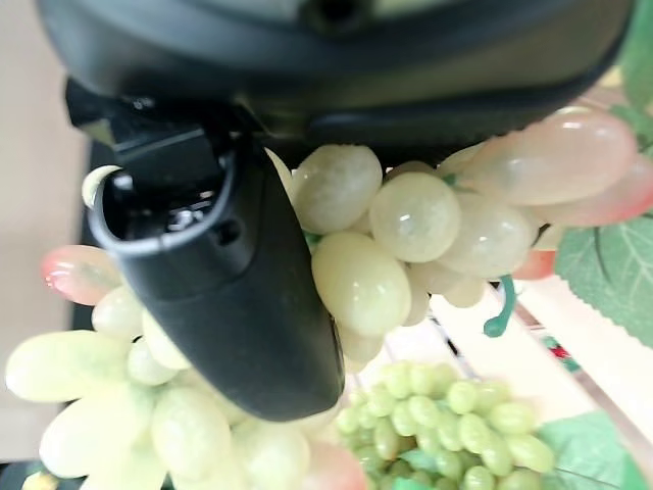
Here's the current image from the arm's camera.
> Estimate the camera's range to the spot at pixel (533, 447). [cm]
20.5 centimeters
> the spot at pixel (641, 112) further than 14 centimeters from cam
nope
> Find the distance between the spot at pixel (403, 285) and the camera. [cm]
7.7 centimeters
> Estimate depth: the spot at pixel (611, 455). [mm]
181 millimeters
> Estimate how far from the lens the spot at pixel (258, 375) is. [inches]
2.8 inches
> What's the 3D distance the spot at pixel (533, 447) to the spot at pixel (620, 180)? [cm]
21.0 centimeters
